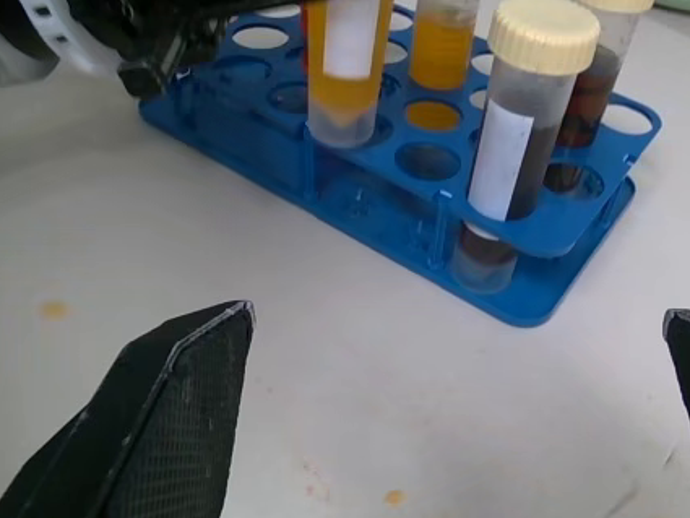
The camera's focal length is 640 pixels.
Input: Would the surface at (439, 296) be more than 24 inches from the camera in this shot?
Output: No
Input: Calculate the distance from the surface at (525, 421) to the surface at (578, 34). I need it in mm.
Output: They're about 138 millimetres apart.
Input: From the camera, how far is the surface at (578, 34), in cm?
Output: Somewhere near 19.6 centimetres.
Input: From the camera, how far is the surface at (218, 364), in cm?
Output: Close to 8.7 centimetres.
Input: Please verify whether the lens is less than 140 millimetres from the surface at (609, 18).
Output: No
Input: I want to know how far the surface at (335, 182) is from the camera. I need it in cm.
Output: Maybe 31.4 centimetres.
